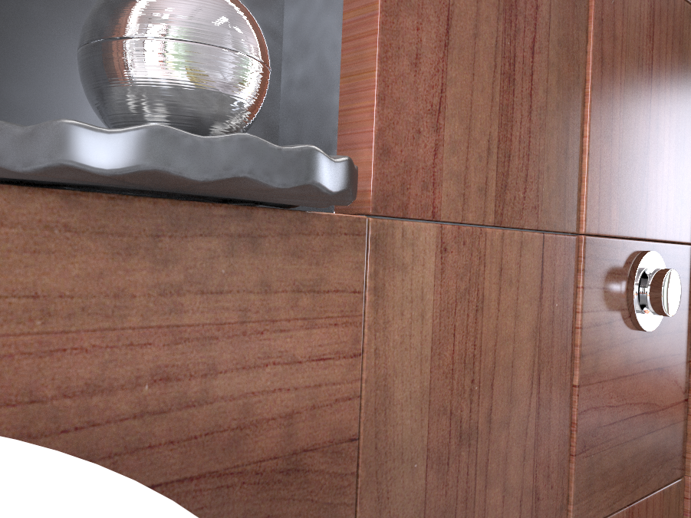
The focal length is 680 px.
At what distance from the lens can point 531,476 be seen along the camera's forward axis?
67 cm

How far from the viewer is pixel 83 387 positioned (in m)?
0.36

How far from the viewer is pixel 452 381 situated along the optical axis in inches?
22.6

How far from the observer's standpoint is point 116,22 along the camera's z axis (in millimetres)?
329

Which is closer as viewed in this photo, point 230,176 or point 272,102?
point 230,176

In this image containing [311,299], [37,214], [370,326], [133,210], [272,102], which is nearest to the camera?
[37,214]

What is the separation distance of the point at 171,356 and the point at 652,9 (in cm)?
72

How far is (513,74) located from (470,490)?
0.38 m

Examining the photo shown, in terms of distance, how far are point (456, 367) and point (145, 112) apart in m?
0.35

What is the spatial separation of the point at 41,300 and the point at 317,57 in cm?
31

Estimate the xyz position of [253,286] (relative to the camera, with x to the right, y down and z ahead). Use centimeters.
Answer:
(-6, 2, 43)

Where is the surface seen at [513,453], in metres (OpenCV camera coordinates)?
(0.16, 0.18, 0.64)

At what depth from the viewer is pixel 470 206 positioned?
0.58 m

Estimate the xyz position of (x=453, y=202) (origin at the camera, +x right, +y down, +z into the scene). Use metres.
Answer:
(0.09, -0.05, 0.57)

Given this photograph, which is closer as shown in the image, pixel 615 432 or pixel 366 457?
pixel 366 457

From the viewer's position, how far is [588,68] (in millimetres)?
713

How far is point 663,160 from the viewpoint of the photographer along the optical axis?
0.85 m

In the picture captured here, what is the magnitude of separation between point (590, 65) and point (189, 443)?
56 centimetres

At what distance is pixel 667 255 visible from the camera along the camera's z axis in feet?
2.84

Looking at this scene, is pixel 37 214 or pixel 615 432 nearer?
pixel 37 214

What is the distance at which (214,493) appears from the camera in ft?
1.37

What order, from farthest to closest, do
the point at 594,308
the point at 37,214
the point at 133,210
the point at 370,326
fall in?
the point at 594,308 → the point at 370,326 → the point at 133,210 → the point at 37,214

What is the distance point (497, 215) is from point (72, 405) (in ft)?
1.30
